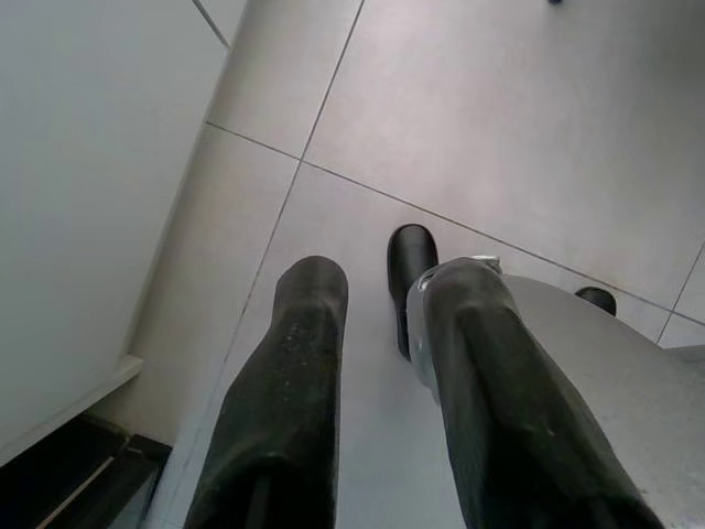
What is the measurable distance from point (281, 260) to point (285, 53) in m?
0.284

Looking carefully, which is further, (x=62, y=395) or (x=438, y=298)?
(x=62, y=395)

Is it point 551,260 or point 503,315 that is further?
point 551,260

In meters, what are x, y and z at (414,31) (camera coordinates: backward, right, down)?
(-0.603, 0.079, -0.313)

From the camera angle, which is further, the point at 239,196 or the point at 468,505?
the point at 239,196

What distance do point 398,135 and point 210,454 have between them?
59.7 cm

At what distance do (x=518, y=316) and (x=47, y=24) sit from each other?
1.087 ft

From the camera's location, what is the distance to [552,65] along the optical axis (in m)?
0.601

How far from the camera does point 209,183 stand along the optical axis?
2.059 ft

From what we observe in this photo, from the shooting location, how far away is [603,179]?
61.2 centimetres

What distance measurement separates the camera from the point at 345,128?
616 mm

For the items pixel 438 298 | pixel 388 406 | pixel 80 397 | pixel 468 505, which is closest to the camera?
pixel 468 505

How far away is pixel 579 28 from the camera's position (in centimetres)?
59.7

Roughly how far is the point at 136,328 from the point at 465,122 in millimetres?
551

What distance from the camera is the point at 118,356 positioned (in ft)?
2.025

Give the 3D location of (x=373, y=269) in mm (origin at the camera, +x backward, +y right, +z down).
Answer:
(-631, 25, 8)

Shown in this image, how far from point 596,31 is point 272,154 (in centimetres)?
46.6

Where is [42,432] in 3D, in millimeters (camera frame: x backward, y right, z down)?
(-475, -334, 180)

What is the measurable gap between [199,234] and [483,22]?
0.483m

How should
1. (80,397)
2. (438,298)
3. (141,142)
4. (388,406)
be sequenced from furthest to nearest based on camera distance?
(388,406) > (80,397) > (141,142) > (438,298)

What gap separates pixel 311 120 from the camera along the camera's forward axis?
0.617 m

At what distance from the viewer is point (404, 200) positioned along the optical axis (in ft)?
2.039

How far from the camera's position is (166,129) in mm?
479
